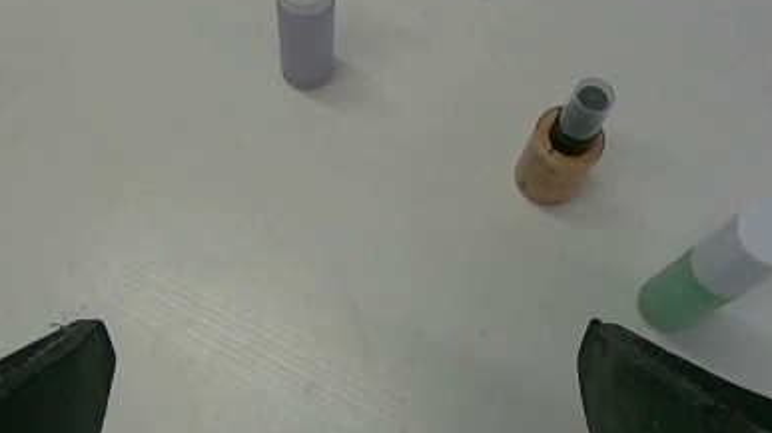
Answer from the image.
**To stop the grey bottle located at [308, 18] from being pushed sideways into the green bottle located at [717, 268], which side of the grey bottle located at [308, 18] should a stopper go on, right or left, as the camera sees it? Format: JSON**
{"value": "right"}

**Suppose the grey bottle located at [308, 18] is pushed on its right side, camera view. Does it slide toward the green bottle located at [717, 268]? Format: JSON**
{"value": "no"}

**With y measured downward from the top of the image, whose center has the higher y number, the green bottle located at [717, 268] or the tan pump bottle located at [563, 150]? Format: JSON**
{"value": "the green bottle"}

